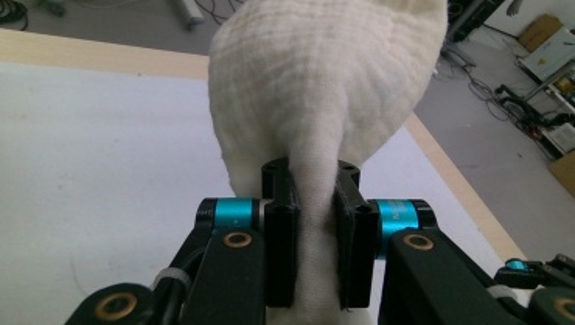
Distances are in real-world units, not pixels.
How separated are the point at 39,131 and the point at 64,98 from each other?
0.142 feet

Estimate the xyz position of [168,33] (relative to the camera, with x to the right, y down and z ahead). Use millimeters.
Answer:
(-531, -574, 1494)

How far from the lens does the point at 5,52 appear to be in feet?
0.965

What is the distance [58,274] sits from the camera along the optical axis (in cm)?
20.8

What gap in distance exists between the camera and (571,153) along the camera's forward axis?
2489 mm

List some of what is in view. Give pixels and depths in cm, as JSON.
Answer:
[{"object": "cream crinkly cloth", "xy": [327, 78], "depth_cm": 10.2}]

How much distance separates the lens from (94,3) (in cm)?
138.1

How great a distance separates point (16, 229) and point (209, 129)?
7.26 inches

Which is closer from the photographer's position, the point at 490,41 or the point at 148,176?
the point at 148,176

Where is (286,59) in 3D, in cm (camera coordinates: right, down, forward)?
(0.0, -3.3, 10.8)

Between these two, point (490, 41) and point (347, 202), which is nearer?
point (347, 202)

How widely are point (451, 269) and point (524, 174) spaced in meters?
2.740

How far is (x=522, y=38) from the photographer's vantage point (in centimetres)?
430.3

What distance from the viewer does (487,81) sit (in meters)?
3.190

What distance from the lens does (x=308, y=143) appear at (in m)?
0.097

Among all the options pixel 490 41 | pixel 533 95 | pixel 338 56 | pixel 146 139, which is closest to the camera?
pixel 338 56

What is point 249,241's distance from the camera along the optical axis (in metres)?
0.069

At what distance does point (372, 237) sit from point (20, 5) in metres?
1.573
